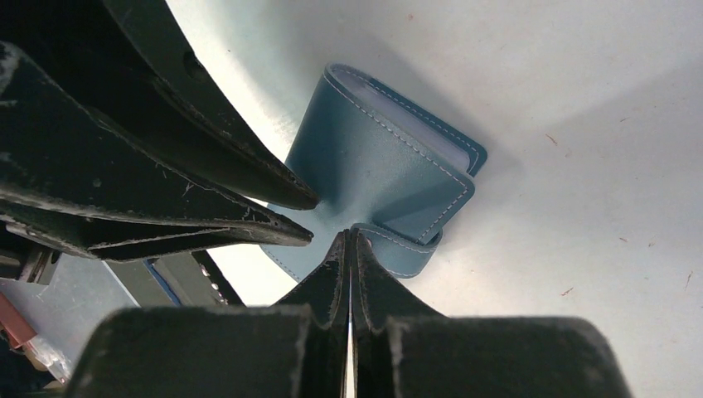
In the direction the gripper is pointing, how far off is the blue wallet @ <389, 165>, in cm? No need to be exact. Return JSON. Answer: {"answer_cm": 2}
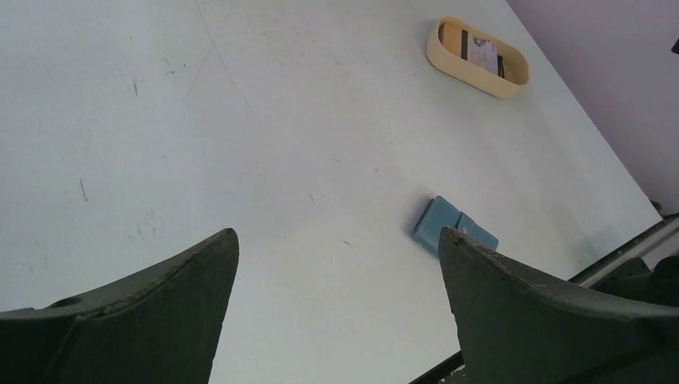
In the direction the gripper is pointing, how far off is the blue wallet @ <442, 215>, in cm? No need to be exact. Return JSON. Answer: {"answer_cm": 18}
